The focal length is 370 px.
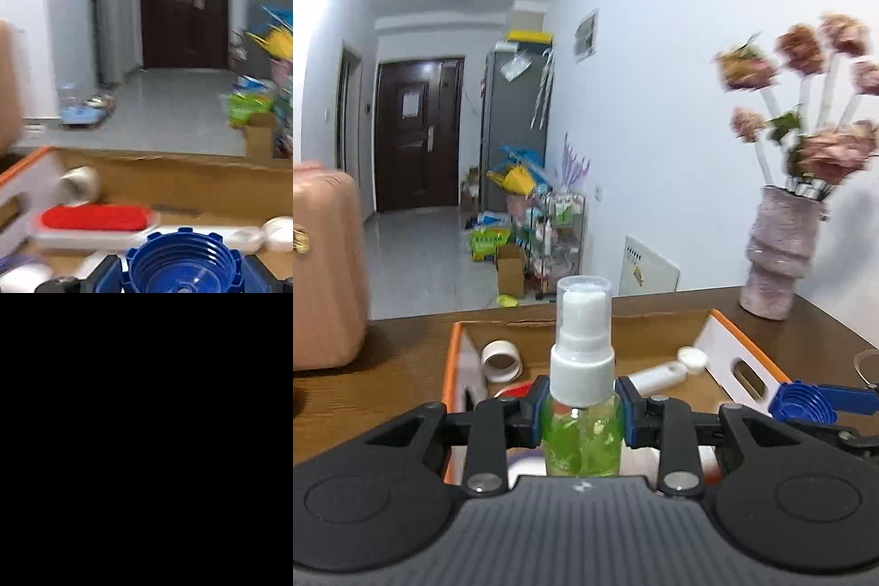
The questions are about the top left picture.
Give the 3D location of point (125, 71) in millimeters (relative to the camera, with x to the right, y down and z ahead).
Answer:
(-269, -941, 4590)

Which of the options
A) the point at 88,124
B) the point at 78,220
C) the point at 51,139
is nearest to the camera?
the point at 78,220

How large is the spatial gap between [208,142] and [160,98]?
3.835ft

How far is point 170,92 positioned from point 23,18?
1695mm

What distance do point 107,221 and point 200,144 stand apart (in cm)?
219.8

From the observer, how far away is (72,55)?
3.104 metres

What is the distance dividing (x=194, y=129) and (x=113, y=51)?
164.5 centimetres

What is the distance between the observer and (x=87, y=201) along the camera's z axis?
1.416 feet

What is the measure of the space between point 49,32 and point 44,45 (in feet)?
0.346

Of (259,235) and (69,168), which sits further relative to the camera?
(69,168)

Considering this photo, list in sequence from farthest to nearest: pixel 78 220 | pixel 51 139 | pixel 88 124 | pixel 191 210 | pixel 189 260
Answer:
pixel 88 124, pixel 51 139, pixel 191 210, pixel 78 220, pixel 189 260

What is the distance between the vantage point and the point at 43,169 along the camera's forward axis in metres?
0.431

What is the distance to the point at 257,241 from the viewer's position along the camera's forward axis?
334mm

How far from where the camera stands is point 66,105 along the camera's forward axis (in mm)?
3039

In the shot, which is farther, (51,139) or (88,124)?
(88,124)

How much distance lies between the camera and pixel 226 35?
446.8 centimetres

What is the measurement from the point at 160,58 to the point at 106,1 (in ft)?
4.160

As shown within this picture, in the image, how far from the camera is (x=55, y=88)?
2.845 meters

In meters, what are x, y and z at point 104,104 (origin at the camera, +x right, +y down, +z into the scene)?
(-0.363, -0.358, 3.152)

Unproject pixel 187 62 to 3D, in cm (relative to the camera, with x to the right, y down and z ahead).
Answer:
(51.7, -109.9, 473.4)

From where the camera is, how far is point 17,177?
0.392 metres

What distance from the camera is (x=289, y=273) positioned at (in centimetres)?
30.8

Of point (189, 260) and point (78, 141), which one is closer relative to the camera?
point (189, 260)
